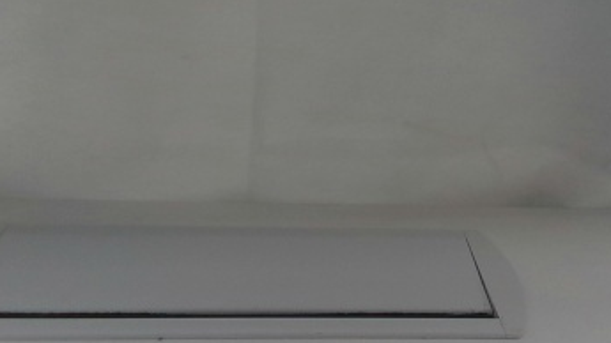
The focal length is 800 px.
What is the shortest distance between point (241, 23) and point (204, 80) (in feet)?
0.157

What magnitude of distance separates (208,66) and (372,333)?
21.2 cm

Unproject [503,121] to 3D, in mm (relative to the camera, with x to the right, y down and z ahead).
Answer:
(142, -36, 564)

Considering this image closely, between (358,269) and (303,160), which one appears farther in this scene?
(303,160)

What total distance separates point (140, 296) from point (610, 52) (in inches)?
13.68

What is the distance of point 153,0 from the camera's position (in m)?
0.517

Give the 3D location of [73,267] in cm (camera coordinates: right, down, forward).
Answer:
(-14.1, 5.9, 50.4)

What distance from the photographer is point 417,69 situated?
542mm

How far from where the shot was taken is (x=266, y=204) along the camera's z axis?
1.933 ft

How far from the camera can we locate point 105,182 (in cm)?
58.5

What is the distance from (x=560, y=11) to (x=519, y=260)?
0.555ft

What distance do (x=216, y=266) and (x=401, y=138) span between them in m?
0.160

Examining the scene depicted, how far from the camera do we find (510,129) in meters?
0.568

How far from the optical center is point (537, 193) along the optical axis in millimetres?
594

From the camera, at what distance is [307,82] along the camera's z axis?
544 millimetres

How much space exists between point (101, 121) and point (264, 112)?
0.110 meters

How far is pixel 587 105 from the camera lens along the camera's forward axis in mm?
558

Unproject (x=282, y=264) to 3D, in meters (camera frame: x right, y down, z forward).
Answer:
(-0.014, 0.059, 0.513)

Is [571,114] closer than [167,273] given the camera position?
No

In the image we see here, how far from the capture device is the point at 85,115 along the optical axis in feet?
1.835

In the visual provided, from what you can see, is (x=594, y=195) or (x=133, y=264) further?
(x=594, y=195)
